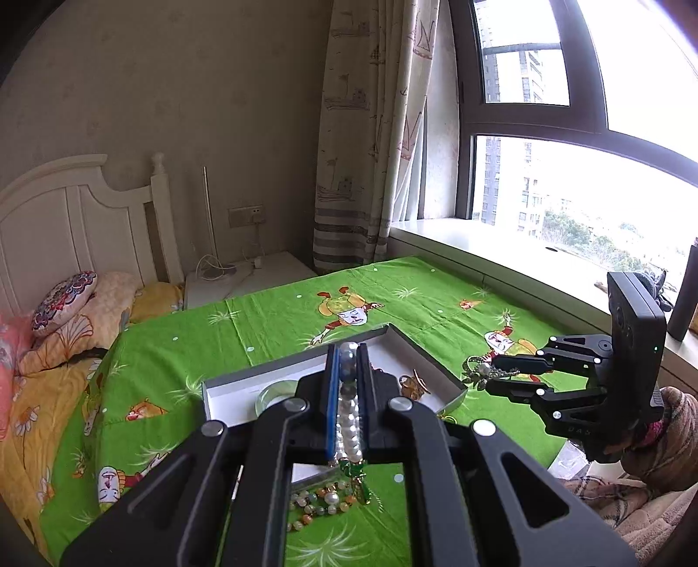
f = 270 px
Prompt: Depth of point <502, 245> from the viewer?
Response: In camera coordinates, point <502, 245> has a depth of 709 millimetres.

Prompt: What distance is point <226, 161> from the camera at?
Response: In this image, the depth of point <226, 161> is roughly 950 millimetres.

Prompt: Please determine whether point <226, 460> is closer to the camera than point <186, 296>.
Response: yes

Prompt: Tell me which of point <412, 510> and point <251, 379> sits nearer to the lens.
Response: Point <412, 510> and point <251, 379> differ in depth, and the closer of them is point <412, 510>.

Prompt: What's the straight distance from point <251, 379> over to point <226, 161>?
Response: Measured point to point, point <251, 379> and point <226, 161> are 971 millimetres apart.

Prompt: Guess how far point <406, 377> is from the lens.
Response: Point <406, 377> is at a depth of 341 millimetres.

